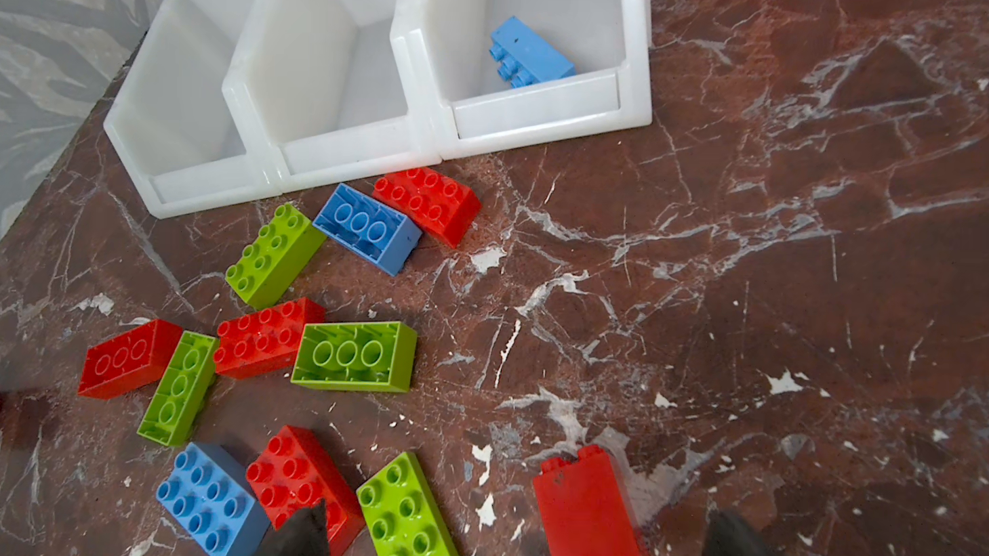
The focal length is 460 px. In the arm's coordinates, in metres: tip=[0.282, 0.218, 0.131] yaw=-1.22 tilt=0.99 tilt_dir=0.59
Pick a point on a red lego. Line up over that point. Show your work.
Red lego: at (586, 517)
Spot straight below the gripper: (587, 526)
Offset right in the picture ≈ 0.000 m
Offset up in the picture ≈ 0.003 m
Picture right, in the arm's axes = (cos(yaw), sin(yaw)) = (cos(-1.22), sin(-1.22)) = (0.344, -0.939)
Picture up, in the arm's axes = (-sin(yaw), cos(yaw)) = (0.939, 0.344)
Move = offset right × picture right + offset up × picture up = 0.000 × (0.344, -0.939) + 0.003 × (0.939, 0.344) = (0.003, 0.001) m
Goal = tip + move = (0.282, 0.218) + (0.003, 0.001) = (0.285, 0.219) m
Distance to move = √(0.003² + 0.001²) = 0.003 m
Lined up to begin with (within 0.02 m)? 0.003 < 0.02, so yes
